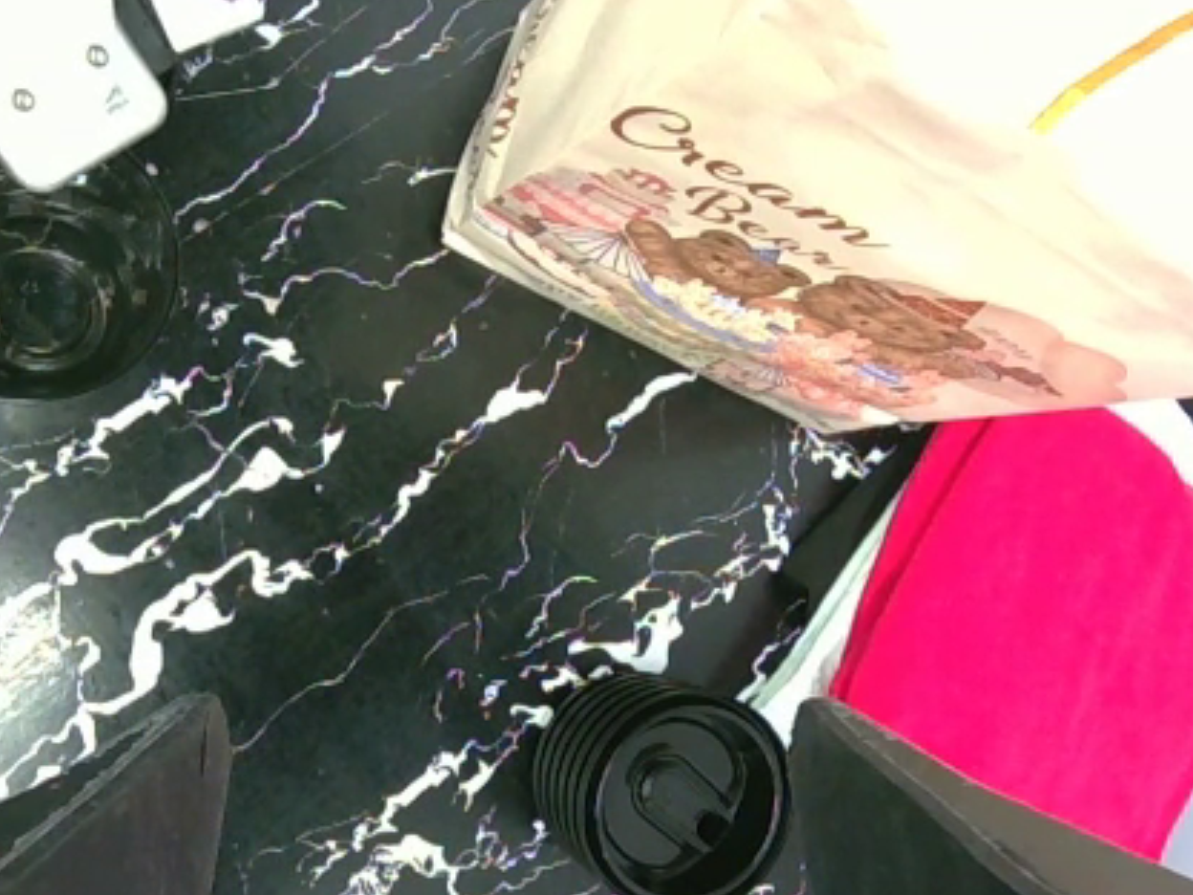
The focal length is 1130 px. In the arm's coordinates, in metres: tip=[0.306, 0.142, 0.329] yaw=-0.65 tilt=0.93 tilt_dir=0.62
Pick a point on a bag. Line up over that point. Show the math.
Bag: at (790, 141)
Going straight down, the gripper lands at: (222, 621)
Offset right in the image ≈ 0.116 m
Offset up in the image ≈ 0.127 m
Image right, in the arm's axes = (cos(yaw), sin(yaw)) = (cos(-0.65), sin(-0.65)) = (0.796, -0.605)
Image up, in the arm's axes = (-sin(yaw), cos(yaw)) = (0.605, 0.796)
Move = offset right · image right + offset up · image up = 0.116 · (0.796, -0.605) + 0.127 · (0.605, 0.796) = (0.169, 0.031) m
Target = tip + move = (0.306, 0.142) + (0.169, 0.031) = (0.475, 0.173) m
Distance to move = √(0.169² + 0.031²) = 0.172 m
Lined up before the move (within 0.02 m)? 0.172 ≥ 0.02, so no
